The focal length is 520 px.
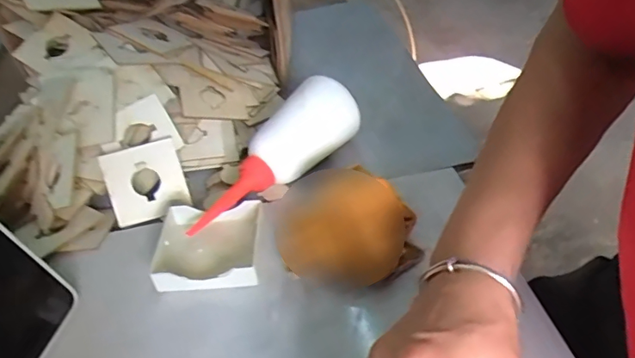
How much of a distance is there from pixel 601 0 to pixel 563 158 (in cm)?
8.9

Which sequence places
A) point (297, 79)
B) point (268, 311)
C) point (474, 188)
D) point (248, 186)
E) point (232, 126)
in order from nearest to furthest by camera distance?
point (474, 188) < point (268, 311) < point (248, 186) < point (232, 126) < point (297, 79)

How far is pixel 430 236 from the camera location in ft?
1.491

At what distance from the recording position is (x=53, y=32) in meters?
0.527

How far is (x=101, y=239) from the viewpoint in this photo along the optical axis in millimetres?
418

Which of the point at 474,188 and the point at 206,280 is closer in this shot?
the point at 474,188

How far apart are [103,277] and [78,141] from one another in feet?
0.440

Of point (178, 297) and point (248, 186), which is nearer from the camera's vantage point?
point (178, 297)

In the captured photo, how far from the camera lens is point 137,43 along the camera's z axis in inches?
19.64

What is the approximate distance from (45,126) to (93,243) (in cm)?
12.7

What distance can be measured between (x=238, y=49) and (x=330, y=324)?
326 millimetres

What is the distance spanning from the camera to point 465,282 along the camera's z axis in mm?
264

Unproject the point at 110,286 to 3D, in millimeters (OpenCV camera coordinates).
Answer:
(-151, 78, 376)

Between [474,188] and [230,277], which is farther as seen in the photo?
[230,277]

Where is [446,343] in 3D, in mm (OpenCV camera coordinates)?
(59, 75, 235)

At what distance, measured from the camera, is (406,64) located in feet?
1.870

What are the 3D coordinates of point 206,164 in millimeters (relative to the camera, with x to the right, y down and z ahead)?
(-103, -13, 479)

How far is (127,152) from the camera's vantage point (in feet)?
1.445

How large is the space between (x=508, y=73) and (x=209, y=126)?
1.593 meters

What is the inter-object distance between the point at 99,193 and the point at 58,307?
0.343 feet

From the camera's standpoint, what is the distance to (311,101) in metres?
0.441

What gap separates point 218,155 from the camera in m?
0.480

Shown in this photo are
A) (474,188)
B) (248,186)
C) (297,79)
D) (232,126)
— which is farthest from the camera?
(297,79)
